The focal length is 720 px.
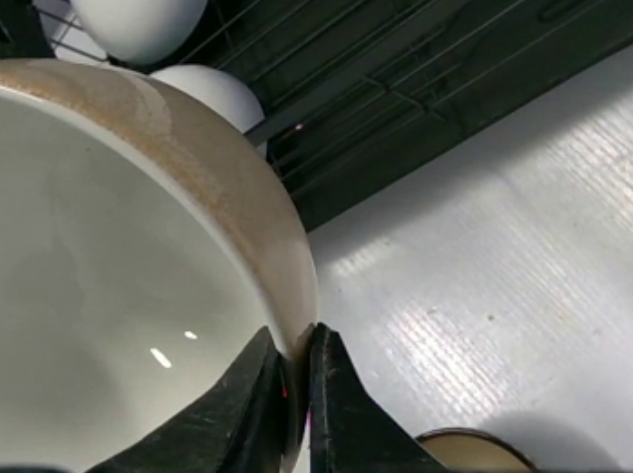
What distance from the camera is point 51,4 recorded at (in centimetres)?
64.7

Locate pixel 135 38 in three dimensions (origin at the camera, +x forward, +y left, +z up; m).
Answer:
(0.512, 0.129, 0.141)

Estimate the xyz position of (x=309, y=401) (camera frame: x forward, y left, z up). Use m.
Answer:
(0.099, 0.001, -0.023)

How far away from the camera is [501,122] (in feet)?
1.497

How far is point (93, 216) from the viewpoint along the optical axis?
186mm

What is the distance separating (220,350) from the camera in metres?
0.191

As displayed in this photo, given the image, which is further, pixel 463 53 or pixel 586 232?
pixel 463 53

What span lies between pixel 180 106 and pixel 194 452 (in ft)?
0.274

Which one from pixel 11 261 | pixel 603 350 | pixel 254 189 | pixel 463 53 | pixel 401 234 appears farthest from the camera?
pixel 401 234

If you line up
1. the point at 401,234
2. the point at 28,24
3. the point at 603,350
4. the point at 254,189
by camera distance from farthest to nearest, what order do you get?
the point at 401,234 > the point at 603,350 > the point at 28,24 > the point at 254,189

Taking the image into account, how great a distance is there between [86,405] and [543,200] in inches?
12.67

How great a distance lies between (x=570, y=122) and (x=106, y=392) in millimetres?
337

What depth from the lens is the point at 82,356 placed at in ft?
0.645

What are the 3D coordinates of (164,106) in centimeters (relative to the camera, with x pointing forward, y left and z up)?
(14.0, 3.0, 2.5)

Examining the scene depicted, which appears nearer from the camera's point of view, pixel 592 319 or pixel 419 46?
pixel 592 319

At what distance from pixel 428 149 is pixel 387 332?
0.126 metres

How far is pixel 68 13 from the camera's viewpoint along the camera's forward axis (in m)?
0.667

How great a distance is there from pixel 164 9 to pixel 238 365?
43.3cm

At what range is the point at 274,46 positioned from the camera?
0.530m

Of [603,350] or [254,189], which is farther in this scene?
[603,350]

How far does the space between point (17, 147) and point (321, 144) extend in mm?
343

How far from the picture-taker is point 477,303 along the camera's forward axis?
17.68 inches

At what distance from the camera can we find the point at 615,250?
1.341 feet
